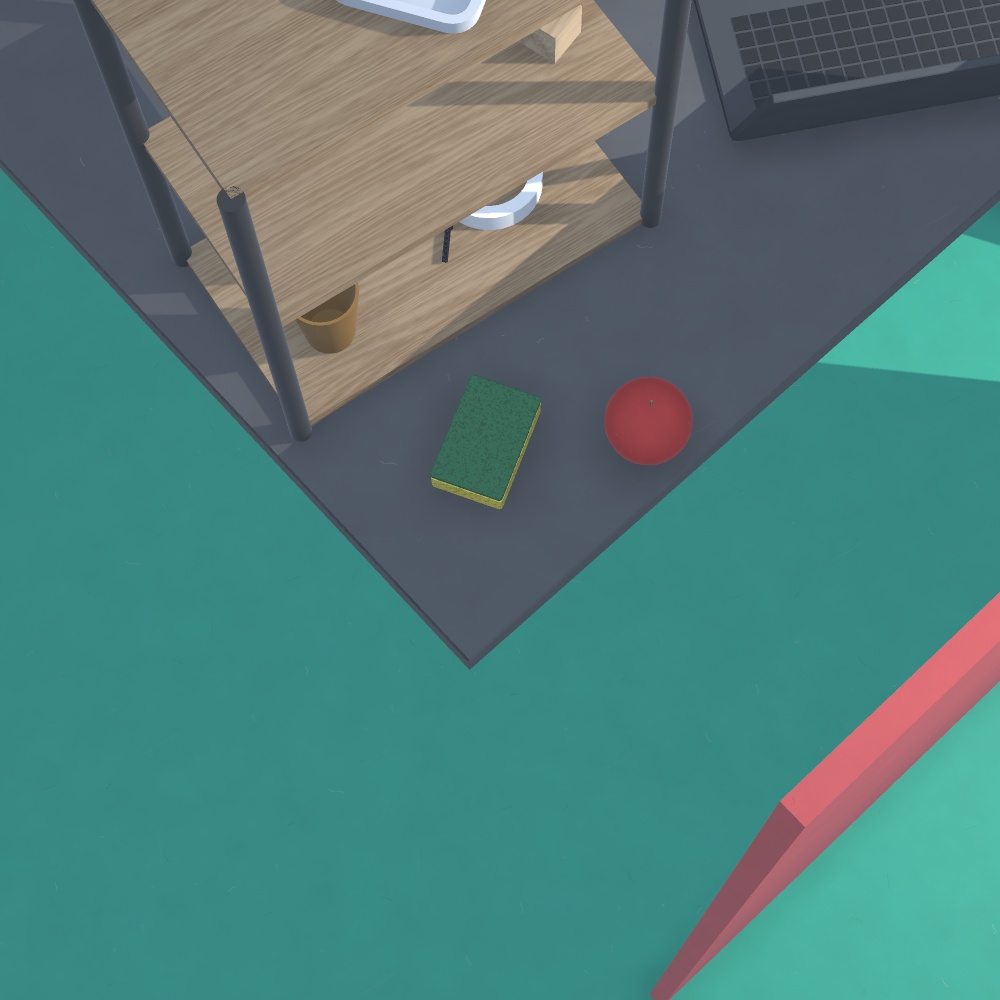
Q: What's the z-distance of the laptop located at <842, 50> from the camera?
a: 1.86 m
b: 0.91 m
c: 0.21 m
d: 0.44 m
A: a
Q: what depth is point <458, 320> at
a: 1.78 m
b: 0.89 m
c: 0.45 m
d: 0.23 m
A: a
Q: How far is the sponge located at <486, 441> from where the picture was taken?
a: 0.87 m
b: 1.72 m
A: b
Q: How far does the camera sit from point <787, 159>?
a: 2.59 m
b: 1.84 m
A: b
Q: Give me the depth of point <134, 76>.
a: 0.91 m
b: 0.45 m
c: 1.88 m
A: c
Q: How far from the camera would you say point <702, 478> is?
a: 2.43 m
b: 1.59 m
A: a
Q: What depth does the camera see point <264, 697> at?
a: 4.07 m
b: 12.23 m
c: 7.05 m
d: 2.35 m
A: d
